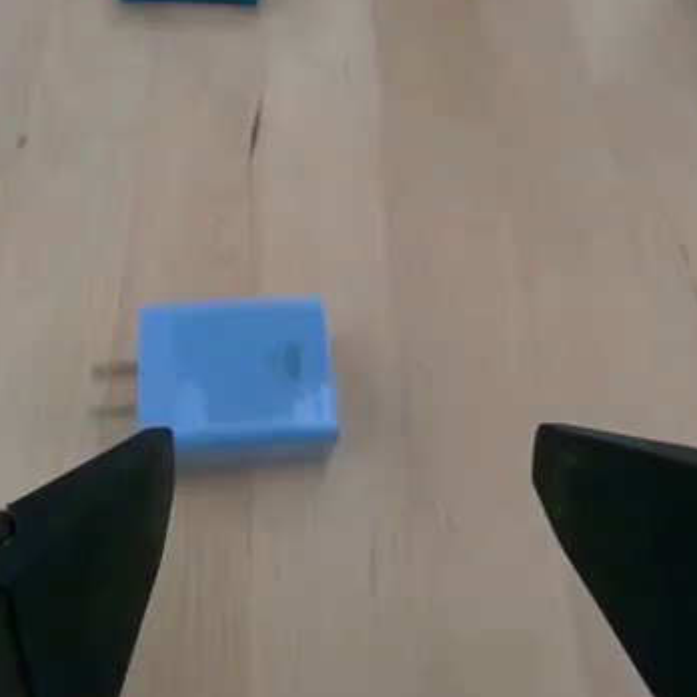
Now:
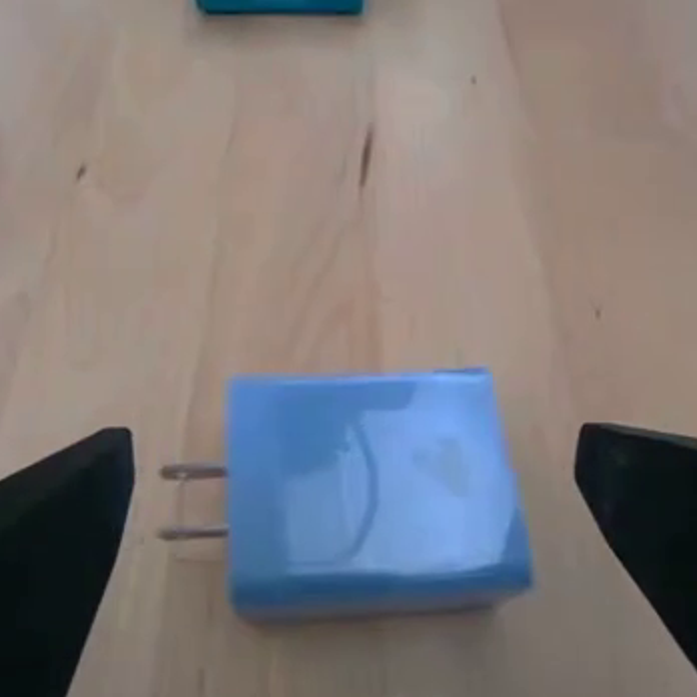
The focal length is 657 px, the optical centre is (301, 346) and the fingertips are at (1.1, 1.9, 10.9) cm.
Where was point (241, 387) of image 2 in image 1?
[150, 314]
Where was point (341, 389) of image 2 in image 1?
[221, 313]
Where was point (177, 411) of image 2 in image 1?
[104, 326]
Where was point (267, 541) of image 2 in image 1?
[165, 413]
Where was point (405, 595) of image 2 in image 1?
[257, 447]
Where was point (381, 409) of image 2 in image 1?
[248, 327]
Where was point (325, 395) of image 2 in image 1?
[210, 317]
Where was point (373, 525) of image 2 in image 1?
[237, 403]
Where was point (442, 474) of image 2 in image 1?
[285, 369]
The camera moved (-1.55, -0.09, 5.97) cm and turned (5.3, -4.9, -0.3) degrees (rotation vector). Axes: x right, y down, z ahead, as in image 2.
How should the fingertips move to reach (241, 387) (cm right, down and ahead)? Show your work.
Match in image 1: (150, 314)
Lens distortion: small
Without the rotation = (150, 314) rotated by (-5.3, 4.9, 0.3) degrees = (208, 374)
Disparity in x = 208 - 241 = -33 px
Pixels from centre = 208 - 301 = -93 px
Depth = (focal length · move right - pixels from centre · move ahead) / disparity = (657 · (-1.55) - (-93) · 5.97) / (-33) = (-1018.35 - (-555.21)) / (-33) = -463.14 / (-33) = 14.0 cm
Right of the camera = (x - centre x) · depth / focal length = (241 - 301) · 14.0 / 657 = -1.3 cm
Down from the camera = (y - centre y) · depth / focal length = (387 - 346) · 14.0 / 657 = 0.9 cm
From the fingertips = (right, down, depth) - fingertips = (-1.3, 0.9, 14.0) - (1.1, 1.9, 10.9) = (-2.4, -1.0, 3.1) cm
Between the fingers? no
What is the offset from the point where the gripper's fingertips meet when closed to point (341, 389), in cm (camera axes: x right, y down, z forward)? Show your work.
Match in image 1: (221, 313)
Lens distortion: small
Without the rotation = (221, 313) rotated by (-5.3, 4.9, 0.3) degrees = (278, 374)
Disparity in x = 278 - 341 = -63 px
Pixels from centre = 278 - 301 = -23 px
Depth = (focal length · move right - pixels from centre · move ahead) / disparity = (657 · (-1.55) - (-23) · 5.97) / (-63) = (-1018.35 - (-137.31)) / (-63) = -881.04 / (-63) = 14.0 cm
Right of the camera = (x - centre x) · depth / focal length = (341 - 301) · 14.0 / 657 = 0.9 cm
Down from the camera = (y - centre y) · depth / focal length = (389 - 346) · 14.0 / 657 = 0.9 cm
From the fingertips = (right, down, depth) - fingertips = (0.9, 0.9, 14.0) - (1.1, 1.9, 10.9) = (-0.2, -1.0, 3.1) cm
Between the fingers? no
